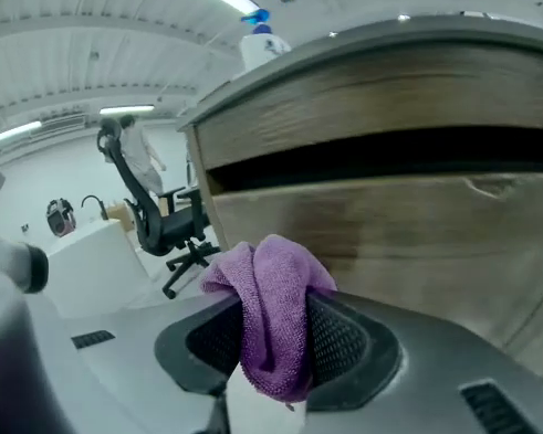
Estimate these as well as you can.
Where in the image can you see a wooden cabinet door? (x=431, y=244)
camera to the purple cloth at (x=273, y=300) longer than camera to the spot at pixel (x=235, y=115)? Nope
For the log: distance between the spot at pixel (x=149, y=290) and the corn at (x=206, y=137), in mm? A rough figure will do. Not found
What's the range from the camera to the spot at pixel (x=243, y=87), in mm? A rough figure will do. Roughly 106 mm
